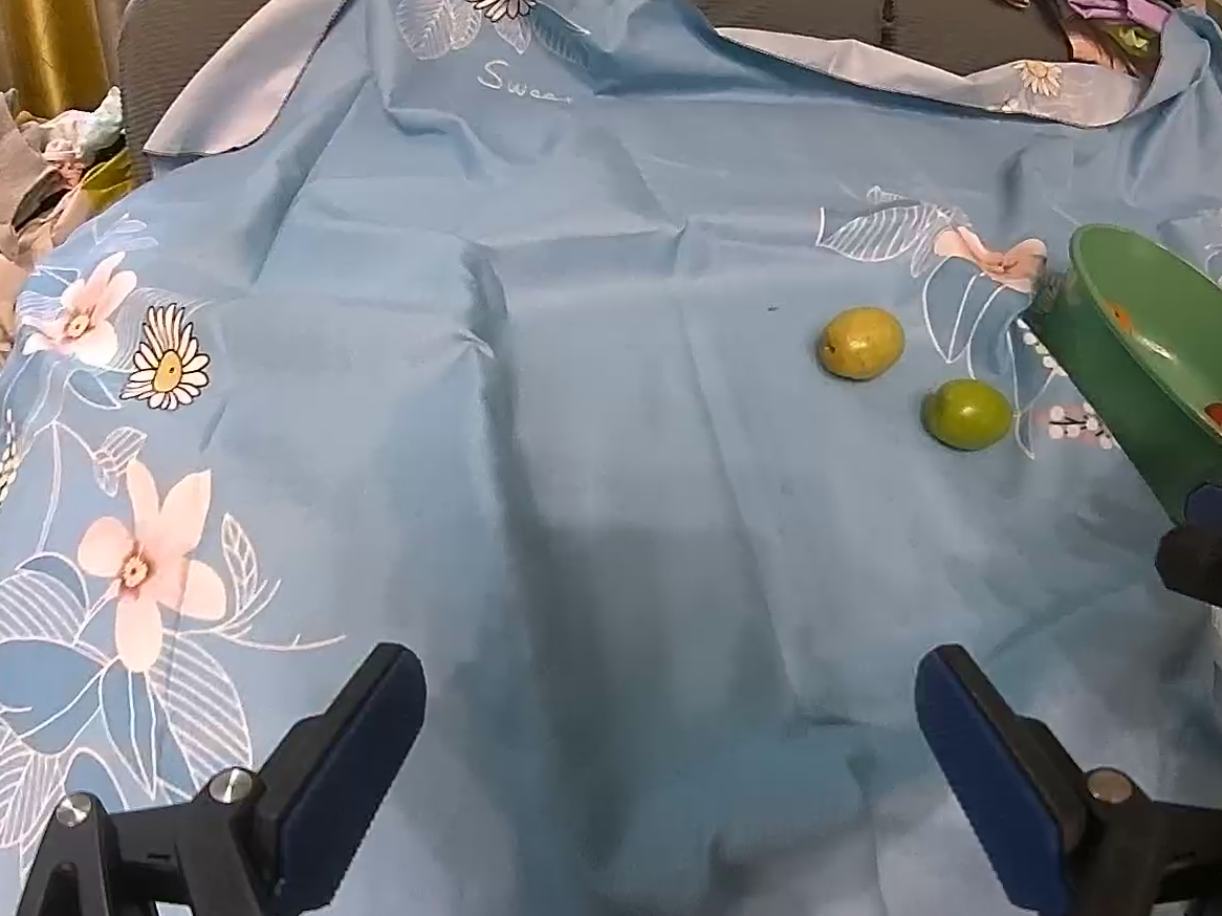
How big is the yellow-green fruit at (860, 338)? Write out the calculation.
Actual span ~ 3.6 cm
Opposite edges: (860, 307), (860, 382)
Span in the image = 382 - 307 = 75 px
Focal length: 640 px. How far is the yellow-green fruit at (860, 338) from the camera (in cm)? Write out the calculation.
Depth = focal length * actual span / span in the image = 640 * 3.6 / 75 = 30.7 cm
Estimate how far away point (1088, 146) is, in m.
0.540
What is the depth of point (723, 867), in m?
0.143
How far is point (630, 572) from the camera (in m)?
0.229
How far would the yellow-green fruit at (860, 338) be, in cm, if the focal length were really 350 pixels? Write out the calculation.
Depth = focal length * actual span / span in the image = 350 * 3.6 / 75 = 16.8 cm
